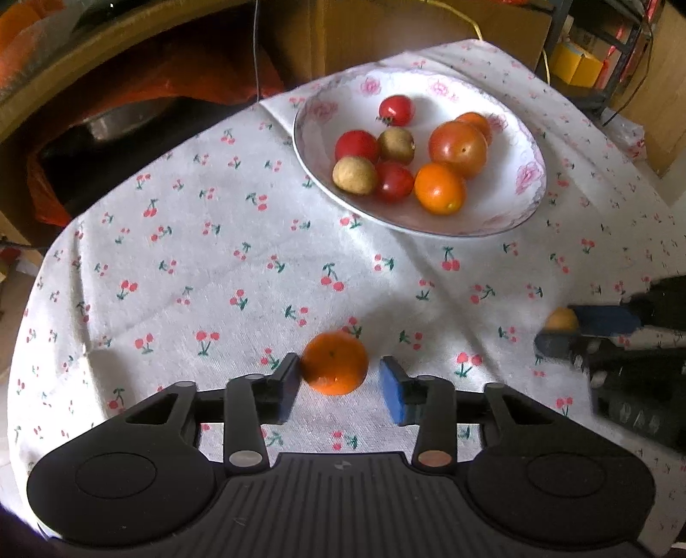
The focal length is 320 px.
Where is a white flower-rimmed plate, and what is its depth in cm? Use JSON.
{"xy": [508, 190], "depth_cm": 19.6}
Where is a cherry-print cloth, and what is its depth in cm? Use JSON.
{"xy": [218, 260], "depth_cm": 18.9}
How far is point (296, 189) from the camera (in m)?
0.210
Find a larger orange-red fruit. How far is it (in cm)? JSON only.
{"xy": [334, 361], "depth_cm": 14.0}
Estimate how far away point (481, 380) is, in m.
0.160
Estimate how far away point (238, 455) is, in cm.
6.2
